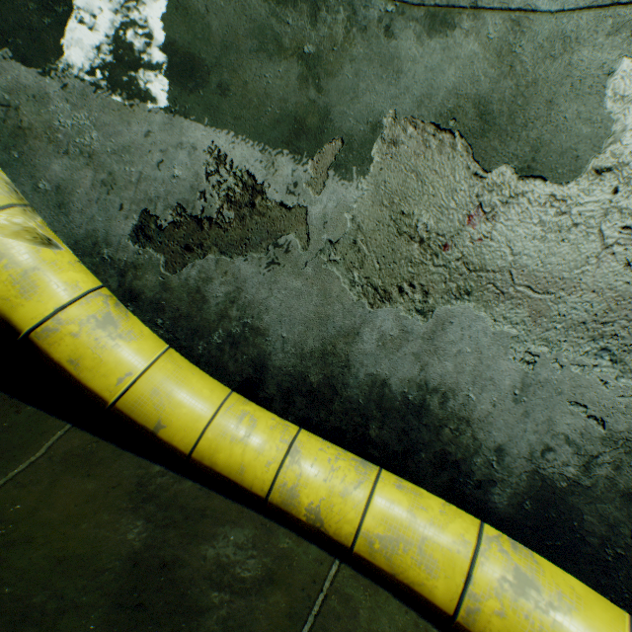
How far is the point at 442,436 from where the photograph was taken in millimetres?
1695

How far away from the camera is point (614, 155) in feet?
4.68

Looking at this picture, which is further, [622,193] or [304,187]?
[304,187]

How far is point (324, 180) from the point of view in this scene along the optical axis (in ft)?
6.32

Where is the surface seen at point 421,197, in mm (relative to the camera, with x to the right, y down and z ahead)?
(595, -673, 1787)

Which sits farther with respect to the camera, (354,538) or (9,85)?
(9,85)

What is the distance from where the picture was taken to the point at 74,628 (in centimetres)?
114

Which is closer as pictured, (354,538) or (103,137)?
(354,538)

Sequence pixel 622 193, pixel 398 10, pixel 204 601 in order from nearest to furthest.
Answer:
pixel 204 601, pixel 622 193, pixel 398 10

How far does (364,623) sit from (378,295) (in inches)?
60.2

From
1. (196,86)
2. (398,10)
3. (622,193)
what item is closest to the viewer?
(622,193)

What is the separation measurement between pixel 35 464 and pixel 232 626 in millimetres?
1243

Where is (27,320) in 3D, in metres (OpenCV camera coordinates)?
(-1.25, 0.02, 1.37)

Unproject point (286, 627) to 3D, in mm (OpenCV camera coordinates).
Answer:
(-120, 1284, 1303)

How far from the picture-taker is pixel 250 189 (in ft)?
6.54

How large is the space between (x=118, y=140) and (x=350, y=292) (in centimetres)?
170

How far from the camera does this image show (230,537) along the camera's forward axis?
1560 mm

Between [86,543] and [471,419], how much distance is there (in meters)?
1.90

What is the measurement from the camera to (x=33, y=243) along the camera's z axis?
1385 mm

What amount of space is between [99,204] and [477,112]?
7.47 ft

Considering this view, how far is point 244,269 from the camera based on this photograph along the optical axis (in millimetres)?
2031

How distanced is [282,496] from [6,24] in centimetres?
296

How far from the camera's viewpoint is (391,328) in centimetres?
184
